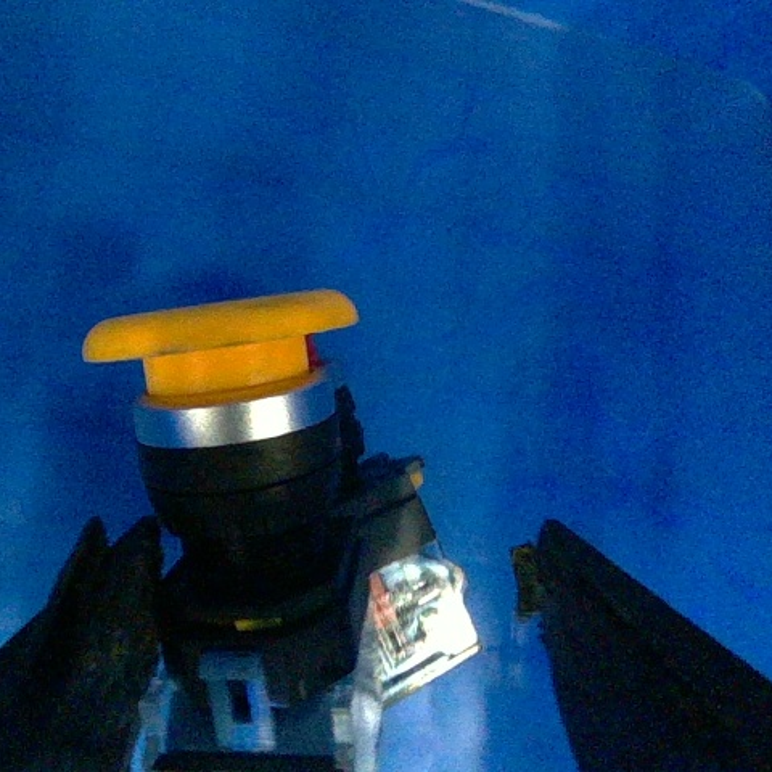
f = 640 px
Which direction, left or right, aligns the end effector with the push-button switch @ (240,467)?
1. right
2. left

2. left

